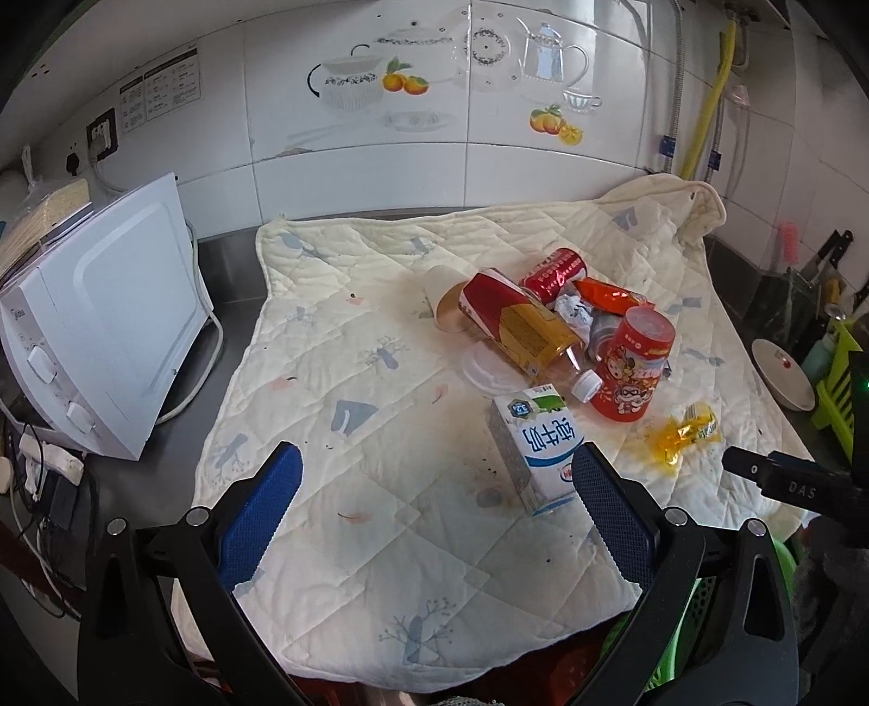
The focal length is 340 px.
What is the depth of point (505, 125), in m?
0.417
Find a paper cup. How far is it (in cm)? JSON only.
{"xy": [441, 283], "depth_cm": 41.2}
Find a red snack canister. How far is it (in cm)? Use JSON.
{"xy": [631, 366], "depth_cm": 27.5}
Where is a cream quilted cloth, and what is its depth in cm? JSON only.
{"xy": [405, 569], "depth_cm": 21.6}
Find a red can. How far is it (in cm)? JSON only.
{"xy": [562, 265], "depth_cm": 43.4}
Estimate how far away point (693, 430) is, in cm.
24.9
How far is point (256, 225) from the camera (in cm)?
45.5
